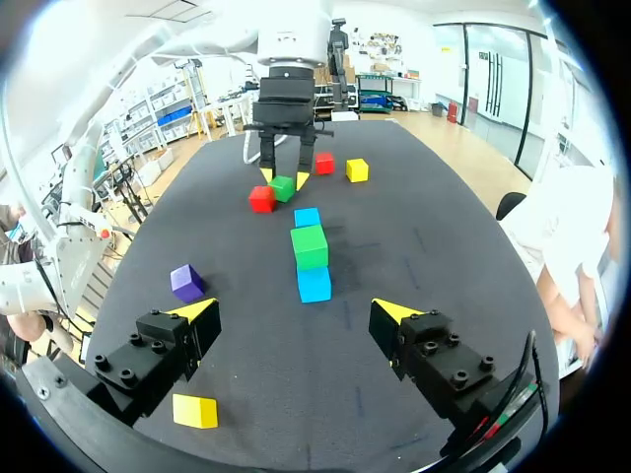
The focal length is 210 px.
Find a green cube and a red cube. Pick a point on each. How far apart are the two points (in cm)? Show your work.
Green cube: pixel (310, 243), depth ≈ 18.5 cm
Red cube: pixel (261, 196), depth ≈ 30.3 cm
Difference in the image plane ≈ 9.0 cm
Depth difference = 30.3 − 18.5 = 11.8 cm
Total distance = √(difference in the image plane² + depth difference²) = √(9.0² + 11.8²) = 14.8 cm
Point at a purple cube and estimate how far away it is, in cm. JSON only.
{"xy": [187, 285], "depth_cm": 20.1}
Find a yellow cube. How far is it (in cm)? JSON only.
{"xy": [356, 167], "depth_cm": 33.3}
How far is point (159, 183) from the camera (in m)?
2.25
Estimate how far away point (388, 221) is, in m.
0.28
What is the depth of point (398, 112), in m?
3.37
